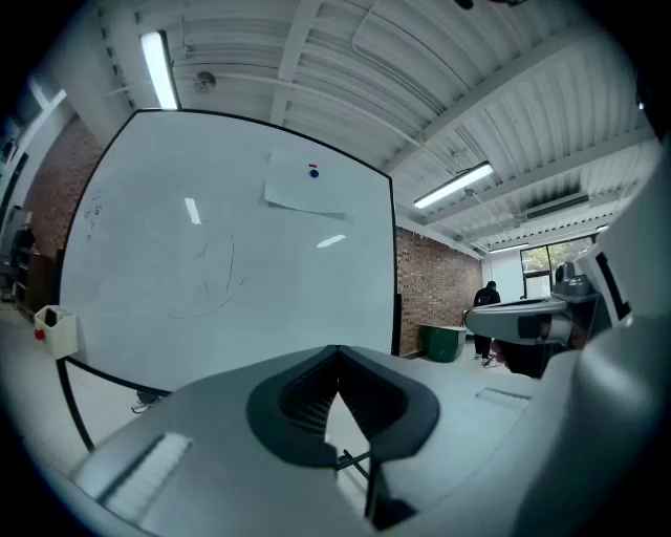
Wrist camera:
**Question:** The spot at pixel 445,214 is less than 1 m from camera, true?
**Answer:** nope

**Question:** What's the difference between how far the spot at pixel 423,262 is and how far the small dark magnet at 314,171 is from the camera? No need to be exact.
**Answer:** ~2.45 m

**Question:** How far away from the viewer does the sheet at 305,191 sit? No need to be exact.
**Answer:** ~0.47 m

**Question:** Does the spot at pixel 461,304 or the spot at pixel 314,258 sit farther from the camera?
**Answer:** the spot at pixel 461,304

**Question:** How far does the spot at pixel 277,288 lie from the point of view of this shot? No need to be exact.
**Answer:** ~0.39 m

**Question:** depth from camera for the spot at pixel 300,287
No need to be exact.
**Answer:** ~0.42 m

**Question:** What's the z-distance of the spot at pixel 202,342 from the camera? No need to be exact.
**Answer:** ~0.29 m

